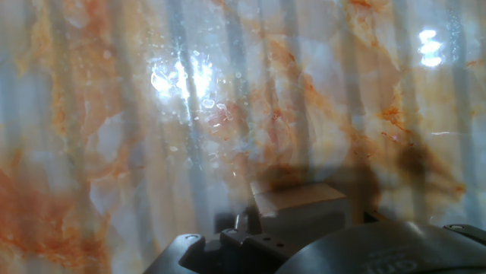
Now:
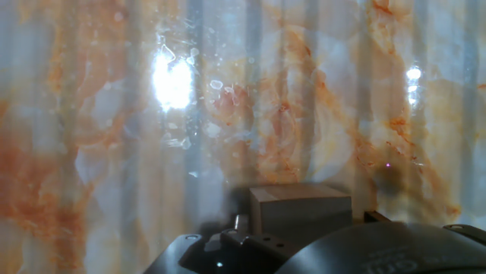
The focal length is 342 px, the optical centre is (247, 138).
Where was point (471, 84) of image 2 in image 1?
[460, 63]
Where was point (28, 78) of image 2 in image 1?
[35, 125]
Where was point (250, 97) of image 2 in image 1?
[242, 110]
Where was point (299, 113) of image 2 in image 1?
[292, 118]
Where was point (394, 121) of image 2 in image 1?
[386, 111]
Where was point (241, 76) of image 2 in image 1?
[230, 92]
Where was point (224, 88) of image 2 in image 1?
[216, 106]
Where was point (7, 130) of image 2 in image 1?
[25, 175]
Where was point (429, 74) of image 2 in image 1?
[415, 59]
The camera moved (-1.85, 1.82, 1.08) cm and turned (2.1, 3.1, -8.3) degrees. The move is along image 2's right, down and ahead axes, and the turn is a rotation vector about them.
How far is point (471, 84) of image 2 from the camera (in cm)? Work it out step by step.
Match in image 1: (460, 63)
Lens distortion: small
With the camera's turn undone = (460, 63) rotated by (-2.1, -3.1, 8.3) degrees = (441, 107)
Disparity in x = 441 - 471 = -30 px
Pixels from centre = 441 - 247 = 194 px
Depth = (focal length * move right - pixels from centre * move ahead) / disparity = (342 * (-1.85) - 194 * 1.08) / (-30) = (-632.7 - 209.52) / (-30) = -842.22 / (-30) = 28.1 cm
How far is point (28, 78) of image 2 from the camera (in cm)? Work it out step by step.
Match in image 1: (35, 125)
Lens distortion: small
With the camera's turn undone = (35, 125) rotated by (-2.1, -3.1, 8.3) degrees = (12, 104)
Disparity in y = 104 - 78 = 26 px
Pixels from centre = 104 - 138 = -34 px
Depth = (focal length * move down - pixels from centre * move ahead) / disparity = (342 * 1.82 - (-34) * 1.08) / 26 = (622.44 - (-36.72)) / 26 = 659.16 / 26 = 25.4 cm
